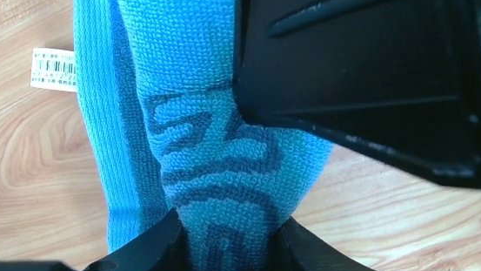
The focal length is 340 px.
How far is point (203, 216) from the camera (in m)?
0.097
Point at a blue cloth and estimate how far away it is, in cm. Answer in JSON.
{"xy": [175, 146], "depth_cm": 10.0}
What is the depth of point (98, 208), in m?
0.157
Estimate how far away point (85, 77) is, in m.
0.120
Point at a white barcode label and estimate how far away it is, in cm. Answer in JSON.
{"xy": [53, 66], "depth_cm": 13.9}
